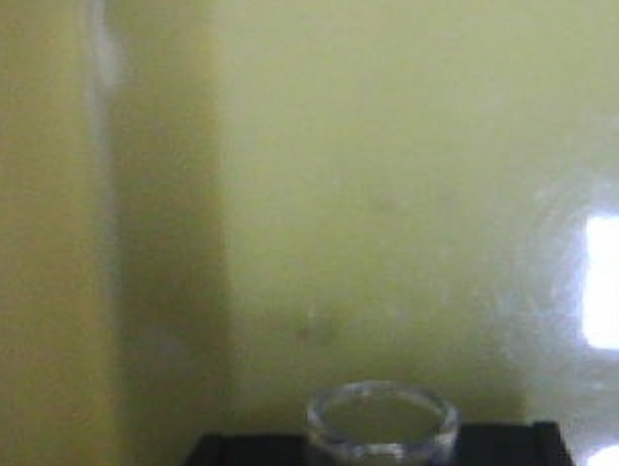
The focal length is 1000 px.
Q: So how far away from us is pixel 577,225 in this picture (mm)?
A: 129 millimetres
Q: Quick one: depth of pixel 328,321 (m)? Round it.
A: 0.13 metres
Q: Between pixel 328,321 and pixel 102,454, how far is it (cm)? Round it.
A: 3 centimetres
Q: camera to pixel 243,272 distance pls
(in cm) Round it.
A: 13 centimetres
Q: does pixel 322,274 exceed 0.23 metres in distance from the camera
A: no
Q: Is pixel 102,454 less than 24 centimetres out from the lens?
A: yes
